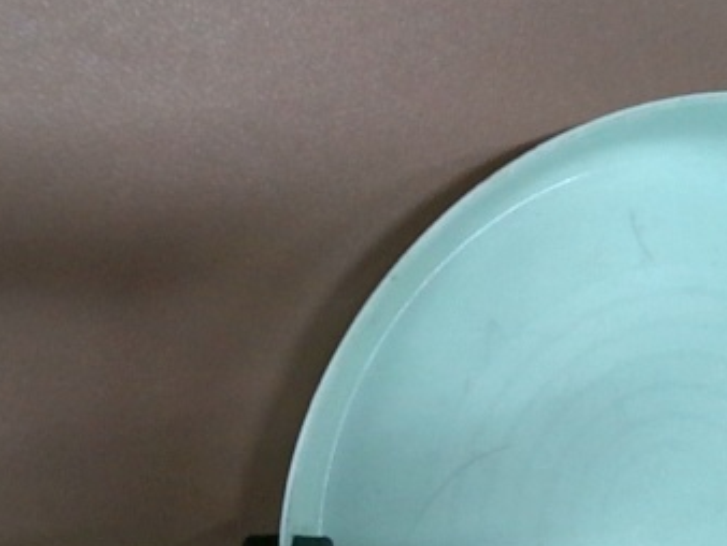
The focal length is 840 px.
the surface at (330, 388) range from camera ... 0.152 metres
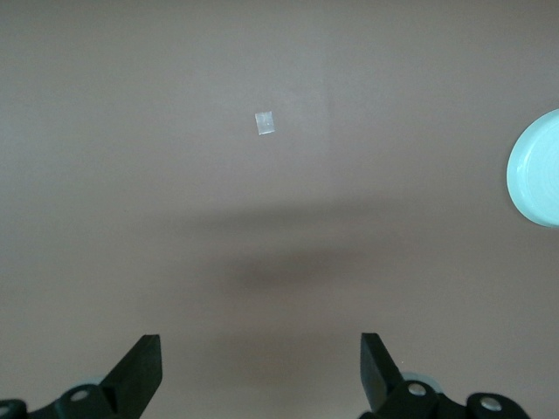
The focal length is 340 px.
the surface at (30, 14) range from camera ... 0.463 metres
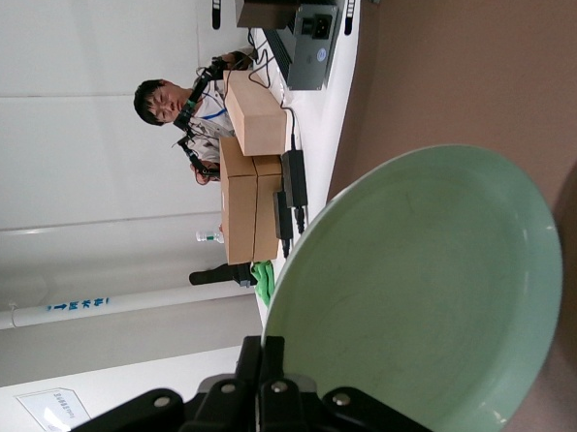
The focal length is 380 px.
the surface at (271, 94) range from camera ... 0.859 metres
